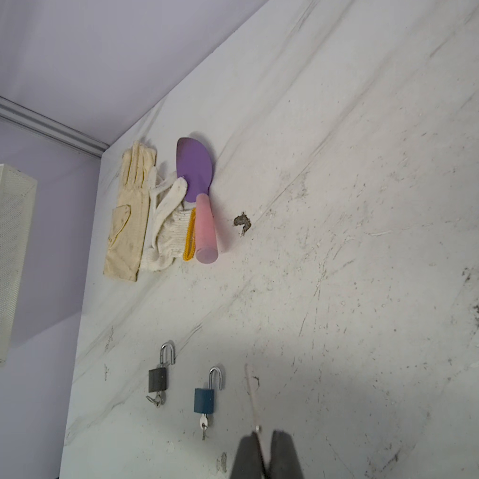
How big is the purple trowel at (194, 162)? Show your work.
Real size ~ 8.4 cm
Edge pixels: (194, 139), (194, 202)
Apparent size = 202 - 139 = 63 px
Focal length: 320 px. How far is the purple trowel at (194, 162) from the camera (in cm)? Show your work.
Depth = focal length * real size / apparent size = 320 * 8.4 / 63 = 42.7 cm
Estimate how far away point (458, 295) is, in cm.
21.2
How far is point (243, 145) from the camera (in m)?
0.398
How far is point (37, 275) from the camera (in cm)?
69.8
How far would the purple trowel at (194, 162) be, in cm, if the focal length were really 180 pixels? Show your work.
Depth = focal length * real size / apparent size = 180 * 8.4 / 63 = 24.0 cm
